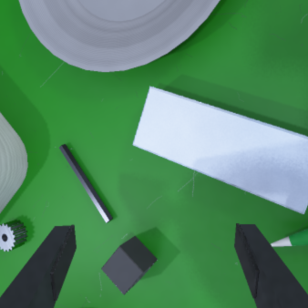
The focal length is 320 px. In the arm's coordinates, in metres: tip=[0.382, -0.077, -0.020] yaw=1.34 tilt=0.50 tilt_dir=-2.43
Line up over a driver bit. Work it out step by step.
Driver bit: at (86, 183)
Spot straight below the gripper: (193, 207)
Offset right in the picture ≈ -0.074 m
Offset up in the picture ≈ 0.010 m
Picture right, in the arm's axes = (cos(yaw), sin(yaw)) = (cos(1.34), sin(1.34)) = (0.229, 0.973)
Picture up, in the arm's axes = (-sin(yaw), cos(yaw)) = (-0.973, 0.229)
Move = offset right × picture right + offset up × picture up = -0.074 × (0.229, 0.973) + 0.010 × (-0.973, 0.229) = (-0.027, -0.070) m
Goal = tip + move = (0.382, -0.077) + (-0.027, -0.070) = (0.355, -0.147) m
Distance to move = √((-0.027)² + (-0.070)²) = 0.075 m
Lined up before the move (within 0.02 m)? 0.075 ≥ 0.02, so no
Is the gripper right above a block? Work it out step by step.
Block: at (128, 264)
Spot straight below the gripper: (193, 207)
Offset right in the picture ≈ -0.033 m
Offset up in the picture ≈ -0.031 m
Picture right, in the arm's axes = (cos(yaw), sin(yaw)) = (cos(1.34), sin(1.34)) = (0.229, 0.973)
Picture up, in the arm's axes = (-sin(yaw), cos(yaw)) = (-0.973, 0.229)
Move = offset right × picture right + offset up × picture up = -0.033 × (0.229, 0.973) + (-0.031) × (-0.973, 0.229) = (0.023, -0.039) m
Goal = tip + move = (0.382, -0.077) + (0.023, -0.039) = (0.405, -0.116) m
Distance to move = √(0.023² + (-0.039)²) = 0.045 m
Lined up (within 0.02 m)? 0.045 ≥ 0.02, so no
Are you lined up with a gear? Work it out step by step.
Gear: at (11, 235)
Spot straight below the gripper: (193, 207)
Offset right in the picture ≈ -0.136 m
Offset up in the picture ≈ -0.030 m
Picture right, in the arm's axes = (cos(yaw), sin(yaw)) = (cos(1.34), sin(1.34)) = (0.229, 0.973)
Picture up, in the arm's axes = (-sin(yaw), cos(yaw)) = (-0.973, 0.229)
Move = offset right × picture right + offset up × picture up = -0.136 × (0.229, 0.973) + (-0.030) × (-0.973, 0.229) = (-0.002, -0.139) m
Goal = tip + move = (0.382, -0.077) + (-0.002, -0.139) = (0.380, -0.216) m
Distance to move = √((-0.002)² + (-0.139)²) = 0.139 m
Lined up (within 0.02 m)? 0.139 ≥ 0.02, so no
